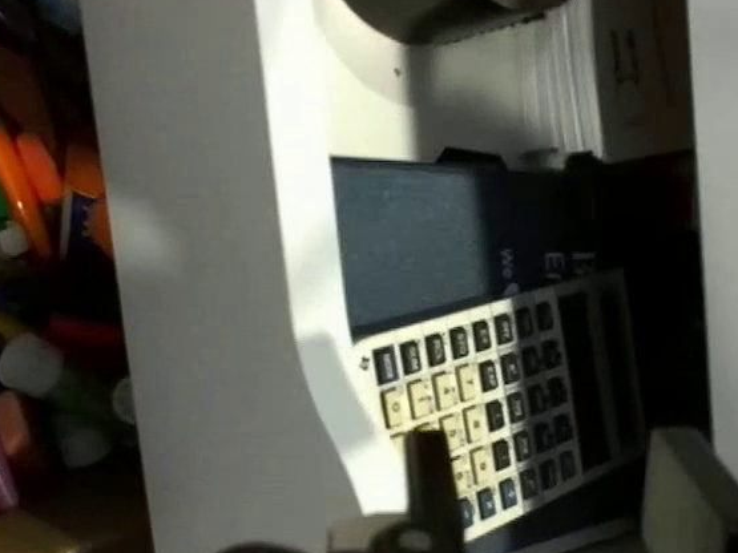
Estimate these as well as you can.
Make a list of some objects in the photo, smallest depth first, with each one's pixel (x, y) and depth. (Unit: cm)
white calculator: [533, 395]; 32.3 cm
orange plastic object: [83, 166]; 34.7 cm
orange plastic object: [40, 168]; 35.6 cm

